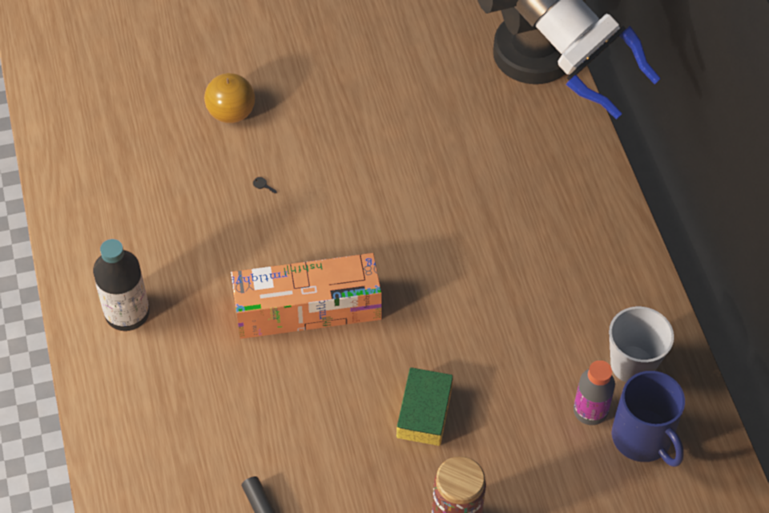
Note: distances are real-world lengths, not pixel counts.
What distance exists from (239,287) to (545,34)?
54.0 centimetres

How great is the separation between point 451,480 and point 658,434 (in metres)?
0.293

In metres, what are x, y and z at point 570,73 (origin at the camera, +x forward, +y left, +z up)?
(2.067, -0.247, 0.242)

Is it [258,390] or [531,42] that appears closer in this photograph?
[258,390]

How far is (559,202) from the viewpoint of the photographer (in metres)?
2.324

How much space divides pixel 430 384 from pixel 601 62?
725 millimetres

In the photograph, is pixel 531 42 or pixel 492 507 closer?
pixel 492 507

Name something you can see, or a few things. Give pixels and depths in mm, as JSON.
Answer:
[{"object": "cup", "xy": [638, 341], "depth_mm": 2174}, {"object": "bottle", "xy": [120, 287], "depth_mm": 2101}]

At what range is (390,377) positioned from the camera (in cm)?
215.6

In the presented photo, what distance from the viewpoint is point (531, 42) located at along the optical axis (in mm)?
2406

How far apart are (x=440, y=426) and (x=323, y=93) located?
0.625 m

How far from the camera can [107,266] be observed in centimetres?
208.7

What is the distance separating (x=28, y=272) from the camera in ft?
10.497

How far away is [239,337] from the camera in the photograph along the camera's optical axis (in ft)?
7.165

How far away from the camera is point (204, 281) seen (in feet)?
7.353

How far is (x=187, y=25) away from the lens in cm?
251.2

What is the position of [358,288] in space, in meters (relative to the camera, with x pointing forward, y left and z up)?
(2.154, 0.036, -0.044)

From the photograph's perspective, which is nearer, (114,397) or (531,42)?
(114,397)
